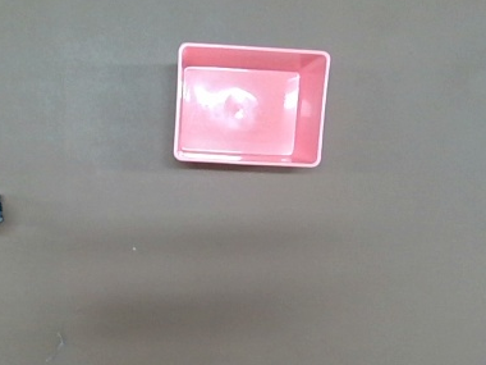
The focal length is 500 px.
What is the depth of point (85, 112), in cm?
53.5
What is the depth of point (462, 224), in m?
0.576
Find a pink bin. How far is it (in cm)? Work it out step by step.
Location: (250, 101)
Edge pixels: (178, 101), (324, 110)
Size in the image = √((324 - 178)² + (110 - 101)²) = 146 px
Real size ≈ 15.3 cm
Distance = focal length × real size / size in the image = 500 × 15.3 / 146 = 52.4 cm
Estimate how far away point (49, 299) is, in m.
0.573
